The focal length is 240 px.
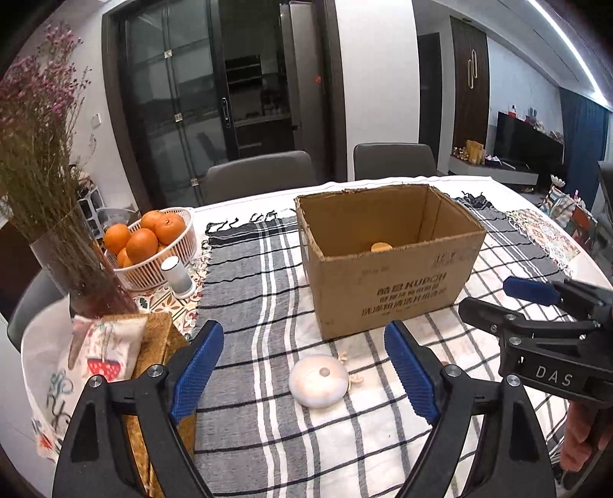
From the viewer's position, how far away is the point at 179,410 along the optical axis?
60 mm

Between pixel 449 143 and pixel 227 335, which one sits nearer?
pixel 227 335

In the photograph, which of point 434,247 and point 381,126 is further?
point 381,126

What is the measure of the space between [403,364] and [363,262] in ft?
0.48

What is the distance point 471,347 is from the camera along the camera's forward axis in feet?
0.88

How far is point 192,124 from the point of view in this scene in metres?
1.26

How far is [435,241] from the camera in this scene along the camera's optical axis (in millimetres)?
227

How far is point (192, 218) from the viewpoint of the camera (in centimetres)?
49.2

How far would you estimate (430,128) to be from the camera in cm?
259.2

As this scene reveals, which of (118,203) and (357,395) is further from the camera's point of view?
(118,203)

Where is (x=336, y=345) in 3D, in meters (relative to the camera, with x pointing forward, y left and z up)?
(0.309, -0.046, -0.117)

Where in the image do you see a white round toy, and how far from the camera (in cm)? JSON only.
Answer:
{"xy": [318, 380], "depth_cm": 24.1}

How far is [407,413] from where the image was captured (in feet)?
0.72

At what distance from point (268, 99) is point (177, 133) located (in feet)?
5.24

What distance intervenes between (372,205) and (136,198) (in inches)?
68.18

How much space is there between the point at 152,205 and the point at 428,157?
185.6cm

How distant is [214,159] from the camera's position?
1457 mm

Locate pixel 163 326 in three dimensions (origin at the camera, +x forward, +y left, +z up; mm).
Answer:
(237, 168, -79)
